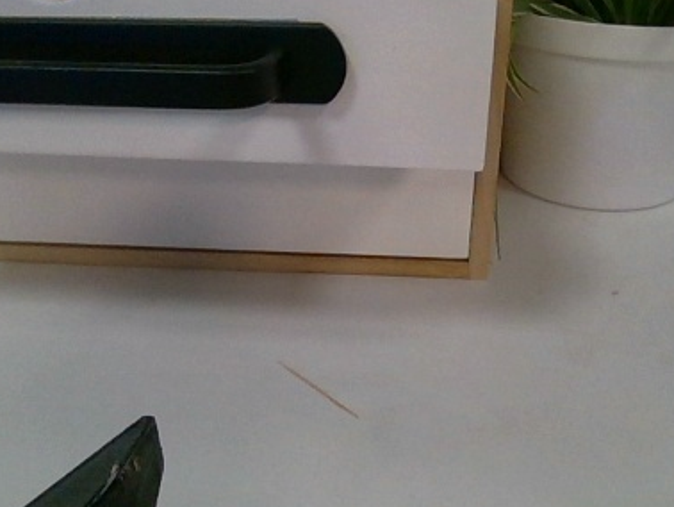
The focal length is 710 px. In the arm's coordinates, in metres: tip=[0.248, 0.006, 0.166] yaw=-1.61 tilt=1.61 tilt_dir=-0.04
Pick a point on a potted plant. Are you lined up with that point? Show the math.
Potted plant: pixel (621, 106)
Spot straight below the gripper: below the image
Offset right in the image: about 0.147 m
Offset up in the image: about 0.384 m
Image right, in the arm's axes = (cos(yaw), sin(yaw)) = (cos(-1.61), sin(-1.61)) = (-0.039, -0.999)
Image up, in the arm's axes = (-sin(yaw), cos(yaw)) = (0.999, -0.039)
Move = offset right * image right + offset up * image up = 0.147 * (-0.039, -0.999) + 0.384 * (0.999, -0.039) = (0.378, -0.162) m
Target = tip + move = (0.248, 0.006) + (0.378, -0.162) = (0.626, -0.156) m
Distance to move = sqrt(0.378^2 + (-0.162)^2) = 0.411 m
Lined up (within 0.02 m)? 0.411 >= 0.02, so no
